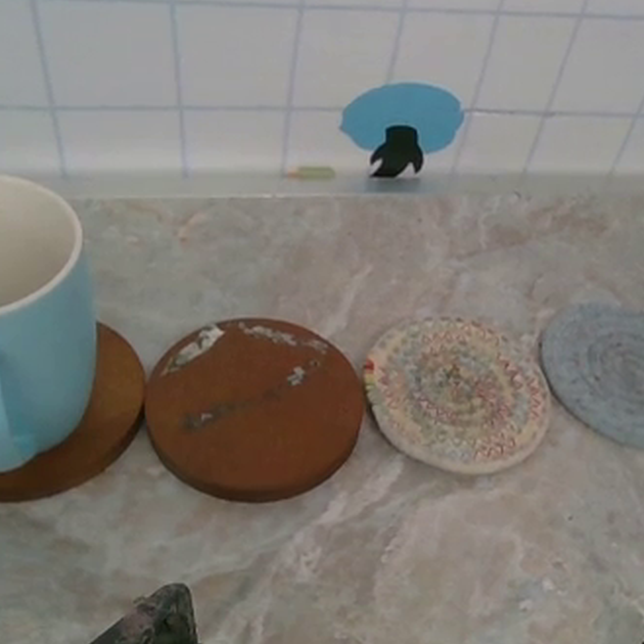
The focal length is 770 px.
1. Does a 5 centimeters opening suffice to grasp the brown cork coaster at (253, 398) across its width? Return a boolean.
False
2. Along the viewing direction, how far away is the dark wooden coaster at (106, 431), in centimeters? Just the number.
36.1
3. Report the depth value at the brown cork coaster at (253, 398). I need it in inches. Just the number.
15.3
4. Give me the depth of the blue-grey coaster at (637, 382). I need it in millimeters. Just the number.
450
